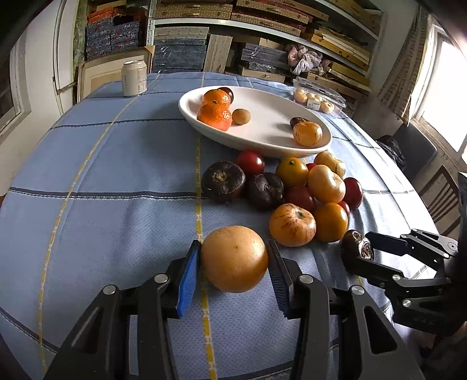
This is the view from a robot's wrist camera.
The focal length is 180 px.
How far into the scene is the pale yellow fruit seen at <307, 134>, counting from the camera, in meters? 0.232
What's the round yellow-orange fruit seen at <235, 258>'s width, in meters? 0.041
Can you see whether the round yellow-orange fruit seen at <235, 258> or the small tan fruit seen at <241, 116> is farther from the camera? small tan fruit
